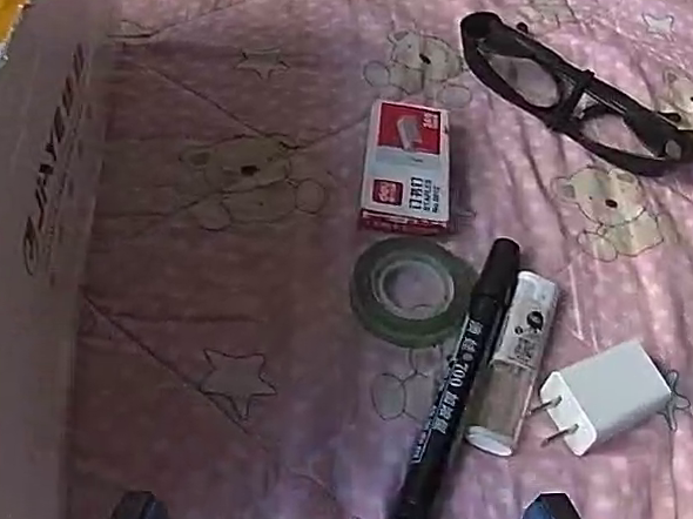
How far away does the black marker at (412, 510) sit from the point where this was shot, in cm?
24.0
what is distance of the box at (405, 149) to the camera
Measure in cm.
32.0
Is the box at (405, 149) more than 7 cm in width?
No.
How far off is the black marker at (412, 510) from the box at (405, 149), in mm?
163
